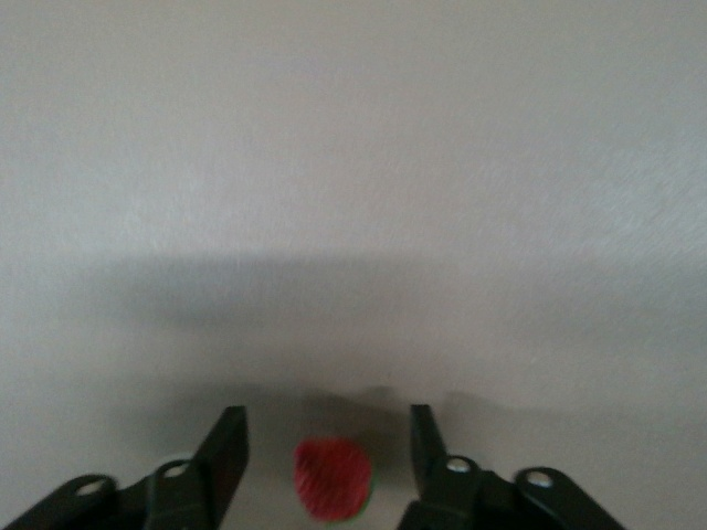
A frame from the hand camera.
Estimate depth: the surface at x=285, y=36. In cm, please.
17.8 cm.
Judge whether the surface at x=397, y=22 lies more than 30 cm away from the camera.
No.
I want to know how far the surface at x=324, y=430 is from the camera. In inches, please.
7.1 in.
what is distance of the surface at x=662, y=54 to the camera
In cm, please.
15.1 cm.
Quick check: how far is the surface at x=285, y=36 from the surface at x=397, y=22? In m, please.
0.047 m.
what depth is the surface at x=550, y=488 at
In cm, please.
10.0 cm.
